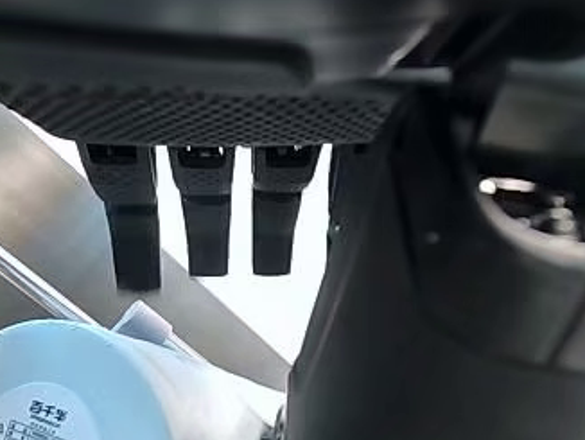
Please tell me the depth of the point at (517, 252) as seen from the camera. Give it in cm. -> 4.8
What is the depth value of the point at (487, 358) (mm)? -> 51
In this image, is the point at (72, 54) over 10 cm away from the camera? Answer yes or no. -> No
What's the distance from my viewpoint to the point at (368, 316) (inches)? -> 2.1
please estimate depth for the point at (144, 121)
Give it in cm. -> 7.4
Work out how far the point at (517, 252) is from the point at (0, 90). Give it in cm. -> 5.7
